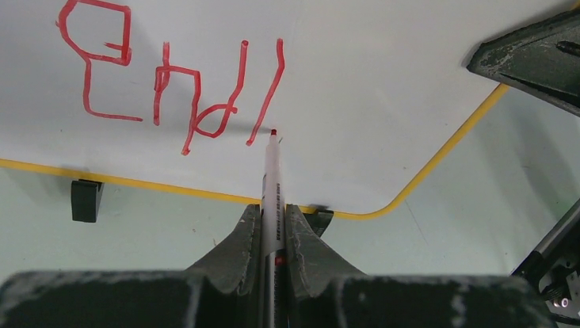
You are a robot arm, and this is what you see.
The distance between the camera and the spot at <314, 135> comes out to 7.6 in.
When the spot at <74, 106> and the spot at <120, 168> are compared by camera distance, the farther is the spot at <120, 168>.
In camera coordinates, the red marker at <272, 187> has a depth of 5.8 in.
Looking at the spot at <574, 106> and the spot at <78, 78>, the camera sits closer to the spot at <78, 78>.
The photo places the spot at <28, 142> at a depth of 6.6 in.
